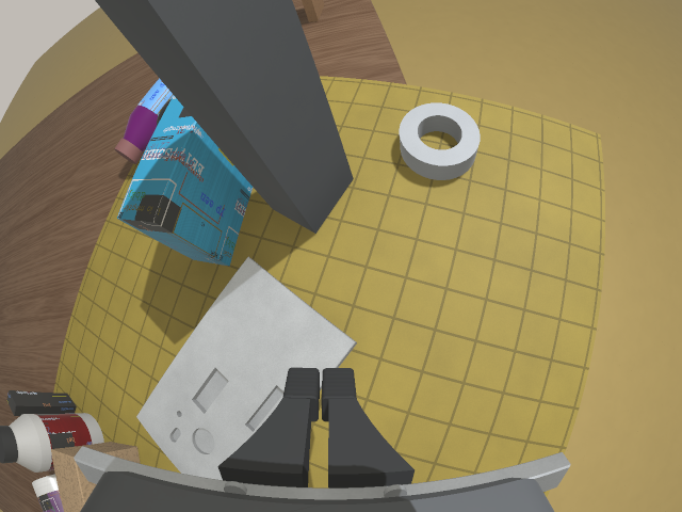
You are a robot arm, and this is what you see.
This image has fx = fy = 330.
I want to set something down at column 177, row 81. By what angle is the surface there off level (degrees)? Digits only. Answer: 90
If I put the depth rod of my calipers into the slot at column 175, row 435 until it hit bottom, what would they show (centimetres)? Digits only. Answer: 0.4
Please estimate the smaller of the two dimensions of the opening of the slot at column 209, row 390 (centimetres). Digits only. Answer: 1.4
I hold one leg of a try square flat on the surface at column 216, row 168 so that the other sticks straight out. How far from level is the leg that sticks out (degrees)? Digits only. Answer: 0
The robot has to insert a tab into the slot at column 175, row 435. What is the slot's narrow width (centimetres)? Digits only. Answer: 0.7
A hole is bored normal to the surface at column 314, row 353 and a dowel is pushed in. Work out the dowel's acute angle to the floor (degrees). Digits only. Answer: 90
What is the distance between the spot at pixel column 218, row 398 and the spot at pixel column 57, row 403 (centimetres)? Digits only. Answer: 19.2
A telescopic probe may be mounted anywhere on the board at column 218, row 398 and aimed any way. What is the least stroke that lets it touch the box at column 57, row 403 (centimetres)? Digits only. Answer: 10.2
